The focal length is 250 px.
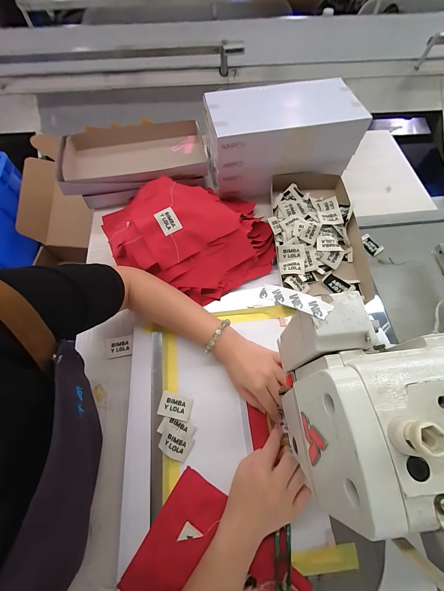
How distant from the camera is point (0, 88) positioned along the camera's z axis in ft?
2.757

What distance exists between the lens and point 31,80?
822mm

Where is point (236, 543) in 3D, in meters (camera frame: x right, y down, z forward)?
(0.016, 0.287, 0.286)

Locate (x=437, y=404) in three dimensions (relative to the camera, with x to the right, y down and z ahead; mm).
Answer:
(134, 68, 154)

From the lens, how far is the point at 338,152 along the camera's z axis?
20.27 inches

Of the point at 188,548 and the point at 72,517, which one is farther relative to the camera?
the point at 188,548

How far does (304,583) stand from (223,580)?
0.112 m

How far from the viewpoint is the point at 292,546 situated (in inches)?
12.60

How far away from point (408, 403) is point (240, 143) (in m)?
0.480

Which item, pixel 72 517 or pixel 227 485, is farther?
pixel 227 485

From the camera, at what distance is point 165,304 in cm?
40.1

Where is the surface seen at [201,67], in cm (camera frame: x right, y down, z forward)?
(-7.5, -81.6, 88.2)

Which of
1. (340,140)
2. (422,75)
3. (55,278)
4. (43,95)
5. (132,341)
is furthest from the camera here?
(422,75)

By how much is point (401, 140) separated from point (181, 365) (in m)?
2.253

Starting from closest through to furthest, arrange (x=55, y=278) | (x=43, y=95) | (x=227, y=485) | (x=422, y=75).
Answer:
(x=55, y=278)
(x=227, y=485)
(x=43, y=95)
(x=422, y=75)

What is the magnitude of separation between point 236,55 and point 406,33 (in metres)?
0.850

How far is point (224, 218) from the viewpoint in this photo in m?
0.473

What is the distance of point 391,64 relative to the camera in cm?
94.0

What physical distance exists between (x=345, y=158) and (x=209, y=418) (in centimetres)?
59.1

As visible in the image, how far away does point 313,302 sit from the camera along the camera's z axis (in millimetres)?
196

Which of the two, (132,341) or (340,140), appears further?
(340,140)

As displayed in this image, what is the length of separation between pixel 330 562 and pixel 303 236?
49.0 cm

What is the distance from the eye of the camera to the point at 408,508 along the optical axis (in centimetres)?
13.5
